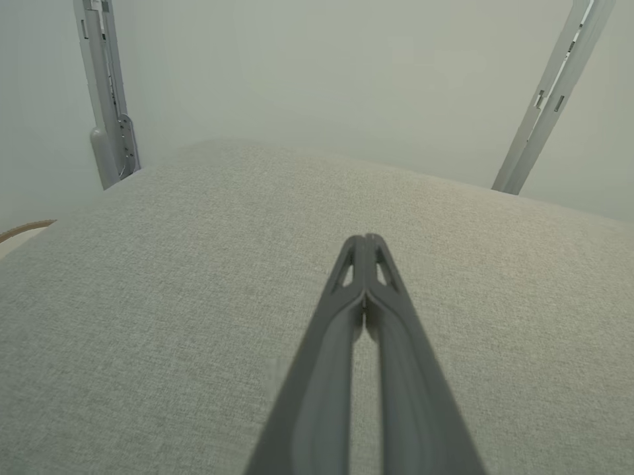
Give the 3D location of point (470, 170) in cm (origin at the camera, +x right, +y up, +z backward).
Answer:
(37.9, 16.6, -75.9)

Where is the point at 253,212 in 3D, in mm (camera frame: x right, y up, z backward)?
(-65, 26, -340)

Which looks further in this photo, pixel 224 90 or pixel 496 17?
pixel 224 90

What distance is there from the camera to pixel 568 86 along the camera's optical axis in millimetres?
611

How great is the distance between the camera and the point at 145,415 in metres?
0.188

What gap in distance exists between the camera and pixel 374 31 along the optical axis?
0.641 m

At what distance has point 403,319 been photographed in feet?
0.239

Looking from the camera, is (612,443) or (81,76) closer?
(612,443)

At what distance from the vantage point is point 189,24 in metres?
0.710

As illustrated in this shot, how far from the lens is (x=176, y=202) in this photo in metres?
0.346

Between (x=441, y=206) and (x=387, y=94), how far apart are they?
1.380 feet

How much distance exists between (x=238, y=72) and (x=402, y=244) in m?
0.637

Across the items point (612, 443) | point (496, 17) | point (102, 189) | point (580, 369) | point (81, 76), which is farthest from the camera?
point (102, 189)

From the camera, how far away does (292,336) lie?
230 mm

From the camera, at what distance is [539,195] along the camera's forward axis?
756 mm

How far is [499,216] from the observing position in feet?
1.292

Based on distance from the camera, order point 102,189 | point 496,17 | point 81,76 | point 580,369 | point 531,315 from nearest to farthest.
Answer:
1. point 580,369
2. point 531,315
3. point 496,17
4. point 81,76
5. point 102,189

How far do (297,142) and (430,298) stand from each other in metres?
0.637

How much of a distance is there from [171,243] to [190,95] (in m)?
0.648

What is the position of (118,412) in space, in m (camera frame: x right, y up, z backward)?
(-0.109, -0.097, -0.187)

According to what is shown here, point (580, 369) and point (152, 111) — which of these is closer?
point (580, 369)

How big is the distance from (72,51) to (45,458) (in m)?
0.744

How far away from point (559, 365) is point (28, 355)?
0.356 meters
